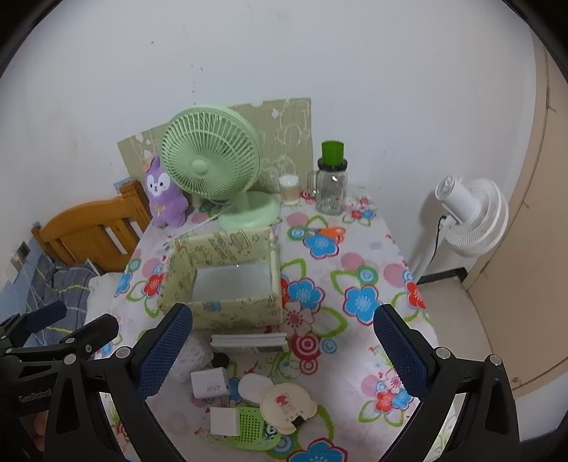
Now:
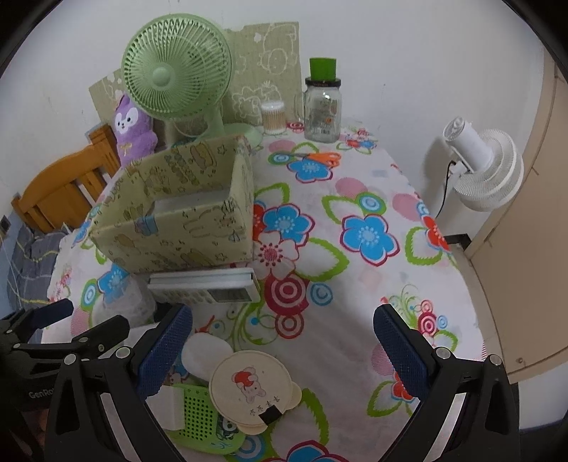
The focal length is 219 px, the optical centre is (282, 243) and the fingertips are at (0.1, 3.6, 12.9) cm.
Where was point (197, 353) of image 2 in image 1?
[249, 386]
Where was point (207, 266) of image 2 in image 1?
[250, 327]
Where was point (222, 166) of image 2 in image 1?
[255, 249]
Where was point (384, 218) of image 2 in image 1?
[376, 287]
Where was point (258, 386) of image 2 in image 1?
[290, 404]
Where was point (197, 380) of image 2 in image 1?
[248, 403]
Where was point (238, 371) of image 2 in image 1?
[278, 396]
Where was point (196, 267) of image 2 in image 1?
[241, 327]
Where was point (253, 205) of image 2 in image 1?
[280, 279]
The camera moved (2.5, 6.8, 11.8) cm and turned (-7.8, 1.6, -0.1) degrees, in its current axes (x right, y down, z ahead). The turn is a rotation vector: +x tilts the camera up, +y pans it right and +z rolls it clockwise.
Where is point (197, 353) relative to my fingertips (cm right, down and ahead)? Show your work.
Match in image 1: (249, 386)
Lens distortion: too large to triangulate
Depth ~ 18.2 cm
Right of the camera ~ -8.2 cm
Down from the camera ~ 10.7 cm
Offset = (right, down, depth) - fingertips = (-8.2, 10.7, 18.2) - (0.1, 3.6, 12.9) = (-8.3, 7.1, 5.3) cm
Would closing now pinch that exact spot? no
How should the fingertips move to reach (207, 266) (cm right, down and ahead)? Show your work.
Match in image 1: (250, 327)
Lens distortion: small
Without the rotation = (250, 327) rotated by (7.8, -1.6, 0.1) degrees = (245, 295)
Disparity in x = 245 - 207 = 38 px
Pixels from centre = 245 - 282 = -37 px
Depth = (focal length * move right - pixels from centre * move ahead) / disparity = (219 * 2.5 - (-37) * 11.8) / 38 = (547.5 - (-436.6)) / 38 = 984.1 / 38 = 25.9 cm
Right of the camera ~ -9.2 cm
Down from the camera ~ 2.8 cm
Offset = (right, down, depth) - fingertips = (-9.2, 2.8, 25.9) - (0.1, 3.6, 12.9) = (-9.3, -0.8, 13.0) cm
Would closing now pinch that exact spot? no
